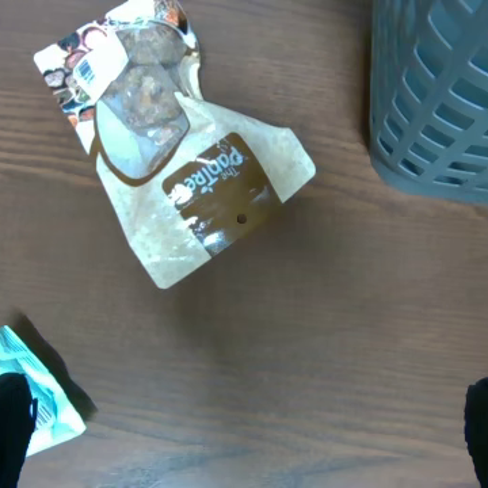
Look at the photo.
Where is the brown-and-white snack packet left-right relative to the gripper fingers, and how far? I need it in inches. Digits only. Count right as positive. -1.4
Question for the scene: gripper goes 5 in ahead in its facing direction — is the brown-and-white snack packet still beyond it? Yes
